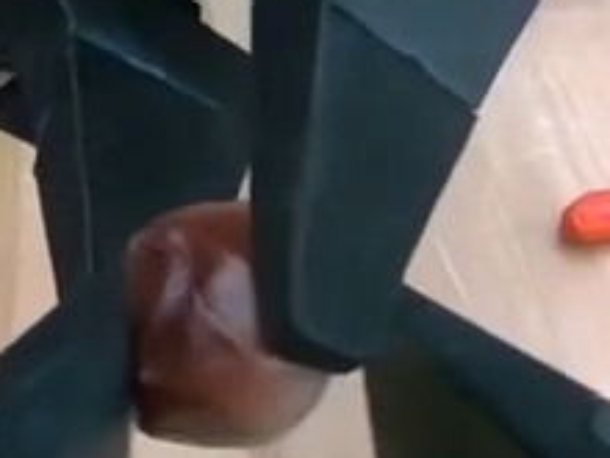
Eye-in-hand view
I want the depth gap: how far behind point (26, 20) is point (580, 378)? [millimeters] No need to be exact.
roughly 163 mm
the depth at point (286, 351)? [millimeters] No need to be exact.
roughly 92 mm
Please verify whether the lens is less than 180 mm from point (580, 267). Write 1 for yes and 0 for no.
0
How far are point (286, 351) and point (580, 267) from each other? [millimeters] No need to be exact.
roughly 242 mm
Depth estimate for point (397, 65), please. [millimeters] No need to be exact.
roughly 100 mm
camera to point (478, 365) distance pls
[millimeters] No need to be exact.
roughly 85 mm
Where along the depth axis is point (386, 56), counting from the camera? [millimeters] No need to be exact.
roughly 99 mm
